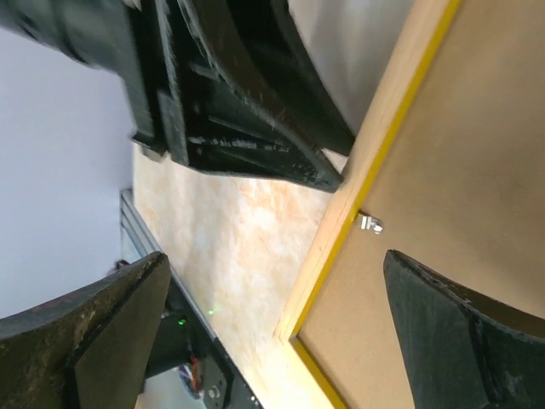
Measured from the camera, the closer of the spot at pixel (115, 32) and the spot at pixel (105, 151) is the spot at pixel (115, 32).
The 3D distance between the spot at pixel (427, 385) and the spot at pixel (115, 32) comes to 15.8 centimeters.
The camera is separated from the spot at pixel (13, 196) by 56.4 centimeters.
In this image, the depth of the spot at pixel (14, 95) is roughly 49.9 centimeters.
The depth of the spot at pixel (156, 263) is 13.2 centimeters.
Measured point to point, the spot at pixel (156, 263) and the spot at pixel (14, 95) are 50.3 centimeters apart.
